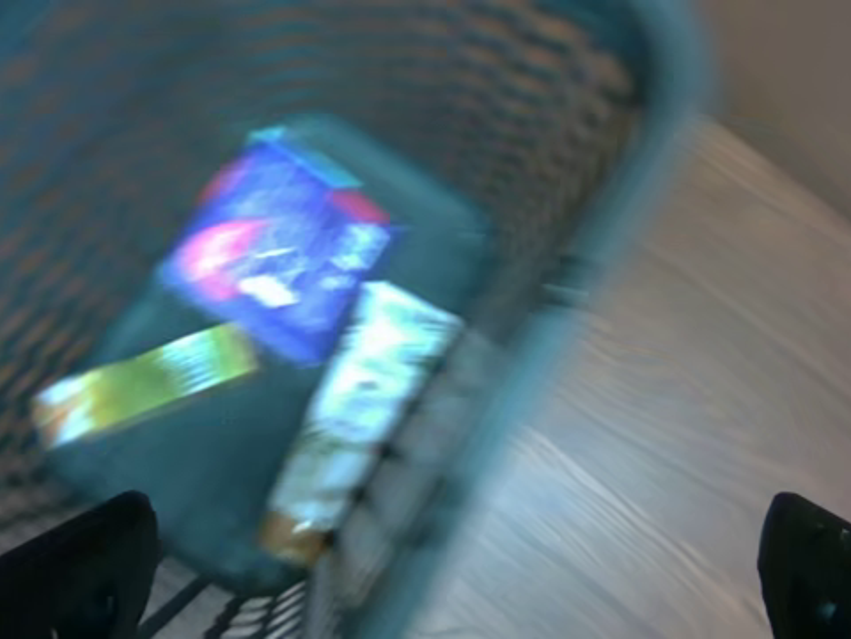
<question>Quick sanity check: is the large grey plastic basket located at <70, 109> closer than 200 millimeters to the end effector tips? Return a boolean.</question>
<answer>false</answer>
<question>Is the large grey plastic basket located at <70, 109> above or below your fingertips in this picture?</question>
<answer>above</answer>
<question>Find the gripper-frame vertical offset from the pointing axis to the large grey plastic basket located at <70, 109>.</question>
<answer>up by 42 millimeters</answer>
